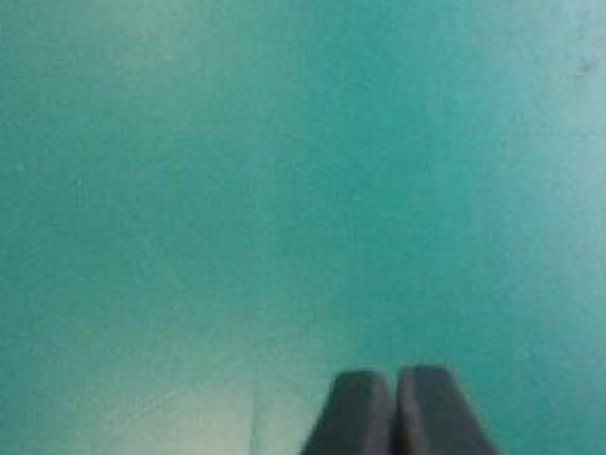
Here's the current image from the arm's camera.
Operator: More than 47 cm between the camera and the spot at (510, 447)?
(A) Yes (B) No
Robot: (B)
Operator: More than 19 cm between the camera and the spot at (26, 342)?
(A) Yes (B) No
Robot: (A)
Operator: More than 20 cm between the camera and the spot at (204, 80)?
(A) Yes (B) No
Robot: (A)
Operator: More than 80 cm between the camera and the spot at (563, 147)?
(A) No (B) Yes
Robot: (A)
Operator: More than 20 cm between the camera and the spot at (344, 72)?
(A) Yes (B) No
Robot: (A)
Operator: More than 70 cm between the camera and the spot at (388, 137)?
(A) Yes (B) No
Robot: (B)
